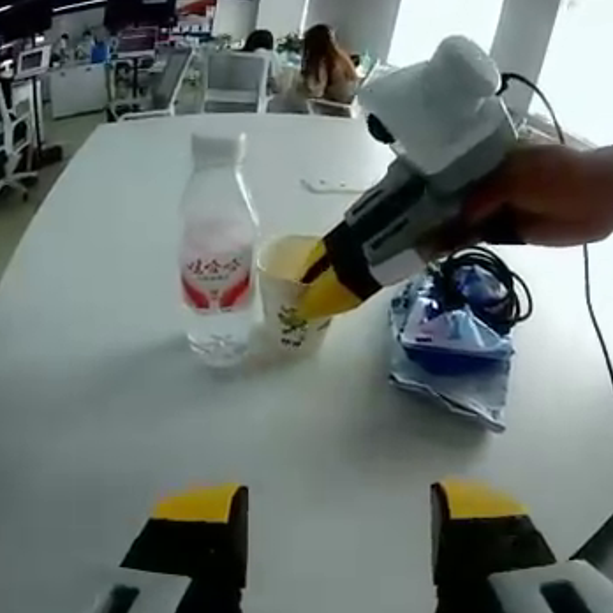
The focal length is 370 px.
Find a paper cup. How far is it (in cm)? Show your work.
Location: (291, 335)
Endpoints: (287, 236), (300, 353)
Size in pixels = sqrt((300 - 287)^2 + (353 - 236)^2) = 118 px
Physical size: about 9.3 cm
Depth = focal length * physical size / size in pixels = 370 * 9.3 / 118 = 29.2 cm
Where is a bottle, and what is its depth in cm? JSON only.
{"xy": [217, 212], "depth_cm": 19.8}
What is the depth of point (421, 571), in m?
0.19
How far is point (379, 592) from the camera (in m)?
0.18
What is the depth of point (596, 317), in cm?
44.8
